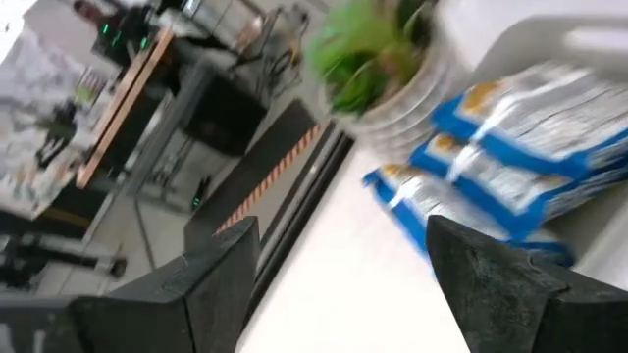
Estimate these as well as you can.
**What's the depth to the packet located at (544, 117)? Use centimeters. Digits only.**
20.8

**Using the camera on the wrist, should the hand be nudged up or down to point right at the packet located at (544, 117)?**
up

